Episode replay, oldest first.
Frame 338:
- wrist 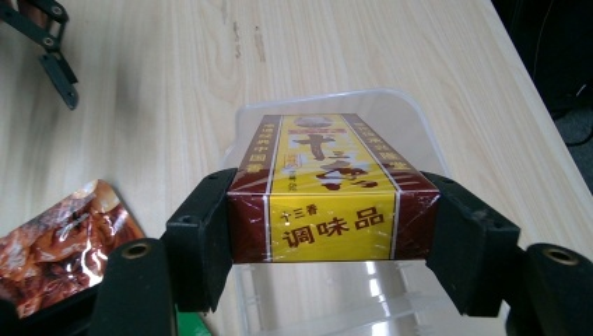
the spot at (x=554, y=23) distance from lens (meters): 1.054
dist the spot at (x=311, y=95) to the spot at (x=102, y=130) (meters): 0.199
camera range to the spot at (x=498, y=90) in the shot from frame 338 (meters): 0.347
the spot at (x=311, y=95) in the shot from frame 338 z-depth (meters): 0.312
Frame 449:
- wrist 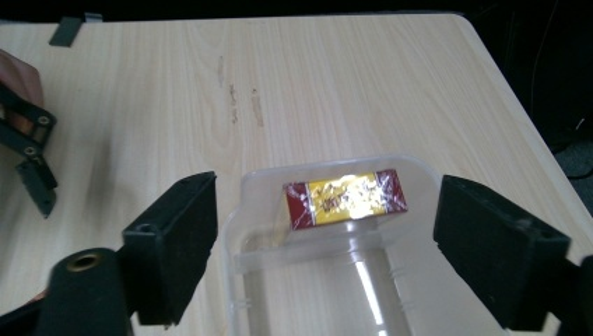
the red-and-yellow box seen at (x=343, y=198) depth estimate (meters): 0.145
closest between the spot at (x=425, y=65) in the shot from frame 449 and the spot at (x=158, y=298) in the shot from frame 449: spot at (x=158, y=298) in the shot from frame 449
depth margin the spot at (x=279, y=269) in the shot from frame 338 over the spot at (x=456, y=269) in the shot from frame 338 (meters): 0.173
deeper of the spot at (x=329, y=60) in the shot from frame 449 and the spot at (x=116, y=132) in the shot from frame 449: spot at (x=329, y=60) in the shot from frame 449
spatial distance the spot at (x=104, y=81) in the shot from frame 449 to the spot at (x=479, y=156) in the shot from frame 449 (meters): 0.403
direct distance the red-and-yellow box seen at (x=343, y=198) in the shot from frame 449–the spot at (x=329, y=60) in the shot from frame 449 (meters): 0.261
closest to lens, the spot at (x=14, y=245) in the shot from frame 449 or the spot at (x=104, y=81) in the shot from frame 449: spot at (x=14, y=245) in the shot from frame 449
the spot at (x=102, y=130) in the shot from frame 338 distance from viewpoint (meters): 0.275
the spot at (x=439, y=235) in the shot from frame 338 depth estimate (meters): 0.082
